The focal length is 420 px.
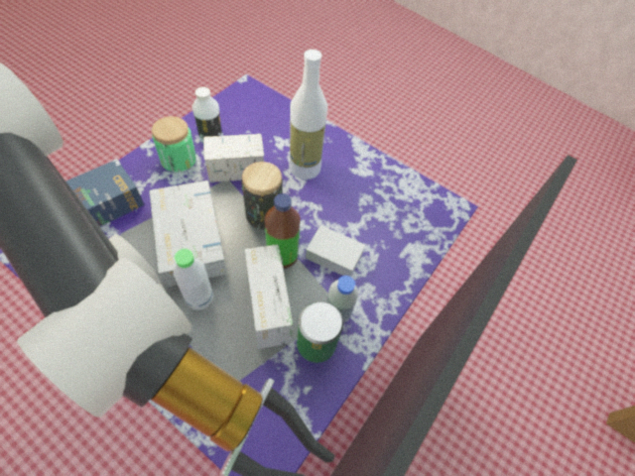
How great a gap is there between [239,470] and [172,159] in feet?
2.295

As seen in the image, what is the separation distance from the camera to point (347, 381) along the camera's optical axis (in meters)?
0.742

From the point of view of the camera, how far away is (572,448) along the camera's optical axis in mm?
1453

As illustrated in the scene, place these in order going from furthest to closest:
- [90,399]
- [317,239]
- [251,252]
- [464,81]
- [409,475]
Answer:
1. [464,81]
2. [409,475]
3. [317,239]
4. [251,252]
5. [90,399]

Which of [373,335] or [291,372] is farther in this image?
[373,335]

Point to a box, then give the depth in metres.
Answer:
[231, 156], 0.912 metres

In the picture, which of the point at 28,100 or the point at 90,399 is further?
the point at 28,100

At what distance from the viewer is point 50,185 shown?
17.06 inches

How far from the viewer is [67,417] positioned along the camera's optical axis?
1388mm

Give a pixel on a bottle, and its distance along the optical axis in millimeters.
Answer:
(308, 121), 844 millimeters

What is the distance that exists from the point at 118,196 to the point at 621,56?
8.720 feet

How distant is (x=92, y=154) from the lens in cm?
202.2

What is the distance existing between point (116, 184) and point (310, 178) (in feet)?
1.382

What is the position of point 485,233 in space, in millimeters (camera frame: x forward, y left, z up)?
(1937, -784, 21)

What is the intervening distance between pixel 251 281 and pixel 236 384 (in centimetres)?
29.6

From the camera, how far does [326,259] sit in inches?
32.96

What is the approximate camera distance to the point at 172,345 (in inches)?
16.48

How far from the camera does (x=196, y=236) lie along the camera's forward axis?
0.812 m

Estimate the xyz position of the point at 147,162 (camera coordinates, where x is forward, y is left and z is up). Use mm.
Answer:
(985, 403, 180)
